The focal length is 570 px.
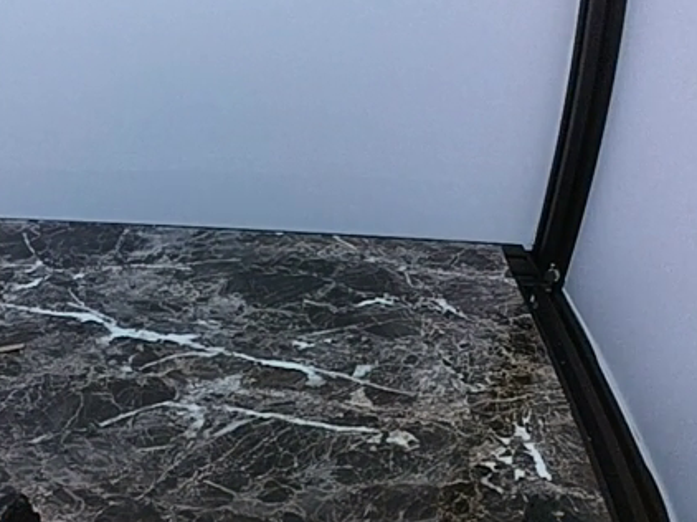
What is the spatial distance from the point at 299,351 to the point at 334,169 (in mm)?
190

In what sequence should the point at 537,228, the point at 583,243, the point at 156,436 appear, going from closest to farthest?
the point at 156,436
the point at 583,243
the point at 537,228

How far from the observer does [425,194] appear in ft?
1.610

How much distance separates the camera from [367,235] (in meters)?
0.507

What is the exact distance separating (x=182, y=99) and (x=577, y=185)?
0.344 m

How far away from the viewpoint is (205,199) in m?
0.486

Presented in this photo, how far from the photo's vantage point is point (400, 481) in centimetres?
26.2

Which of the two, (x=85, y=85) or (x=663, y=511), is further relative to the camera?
(x=85, y=85)

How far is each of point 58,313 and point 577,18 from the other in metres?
0.459

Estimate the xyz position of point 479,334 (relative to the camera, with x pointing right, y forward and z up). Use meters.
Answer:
(0.087, 0.367, -0.048)

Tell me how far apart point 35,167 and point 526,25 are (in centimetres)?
45.1

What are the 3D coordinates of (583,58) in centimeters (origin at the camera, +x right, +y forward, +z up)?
(19.4, 41.4, 16.0)

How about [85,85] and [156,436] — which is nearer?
[156,436]

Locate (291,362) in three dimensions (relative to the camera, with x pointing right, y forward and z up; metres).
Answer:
(-0.033, 0.331, -0.060)

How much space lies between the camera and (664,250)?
348 mm

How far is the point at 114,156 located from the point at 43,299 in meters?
0.162

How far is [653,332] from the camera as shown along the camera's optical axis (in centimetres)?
35.4

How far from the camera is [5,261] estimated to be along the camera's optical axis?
39.3 cm

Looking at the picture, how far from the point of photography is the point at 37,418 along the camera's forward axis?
0.266m

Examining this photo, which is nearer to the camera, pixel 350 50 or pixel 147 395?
pixel 147 395

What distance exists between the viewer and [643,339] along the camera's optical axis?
36.5cm

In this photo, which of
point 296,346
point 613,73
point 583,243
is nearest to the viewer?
point 296,346

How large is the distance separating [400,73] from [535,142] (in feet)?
0.442
